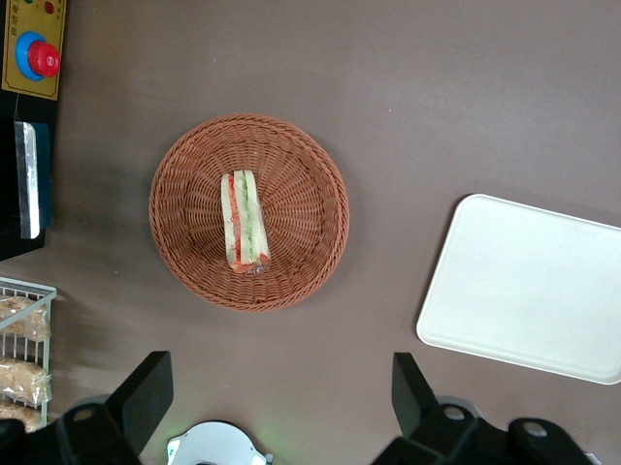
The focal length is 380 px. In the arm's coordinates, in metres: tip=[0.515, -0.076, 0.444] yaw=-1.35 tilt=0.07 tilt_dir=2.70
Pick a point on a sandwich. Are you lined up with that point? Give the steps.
Sandwich: at (245, 230)
Going straight down, the gripper lands at: (316, 209)
Offset right in the picture ≈ -0.093 m
Offset up in the picture ≈ -0.015 m
Picture right, in the arm's axes = (cos(yaw), sin(yaw)) = (cos(-1.35), sin(-1.35)) = (0.219, -0.976)
Picture up, in the arm's axes = (-sin(yaw), cos(yaw)) = (0.976, 0.219)
Move = offset right * picture right + offset up * picture up = -0.093 * (0.219, -0.976) + (-0.015) * (0.976, 0.219) = (-0.035, 0.087) m
Goal = tip + move = (0.515, -0.076) + (-0.035, 0.087) = (0.480, 0.011) m
Length of the move = sqrt((-0.035)^2 + 0.087^2) = 0.094 m
Lined up (within 0.02 m)? 0.094 >= 0.02, so no
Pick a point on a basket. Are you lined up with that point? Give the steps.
Basket: at (301, 186)
Going straight down, the gripper lands at: (316, 209)
Offset right in the picture ≈ -0.022 m
Offset up in the picture ≈ 0.036 m
Picture right, in the arm's axes = (cos(yaw), sin(yaw)) = (cos(-1.35), sin(-1.35)) = (0.219, -0.976)
Picture up, in the arm's axes = (-sin(yaw), cos(yaw)) = (0.976, 0.219)
Move = offset right * picture right + offset up * picture up = -0.022 * (0.219, -0.976) + 0.036 * (0.976, 0.219) = (0.030, 0.029) m
Goal = tip + move = (0.515, -0.076) + (0.030, 0.029) = (0.545, -0.047) m
Length of the move = sqrt(0.030^2 + 0.029^2) = 0.042 m
Lined up (within 0.02 m)? 0.042 >= 0.02, so no
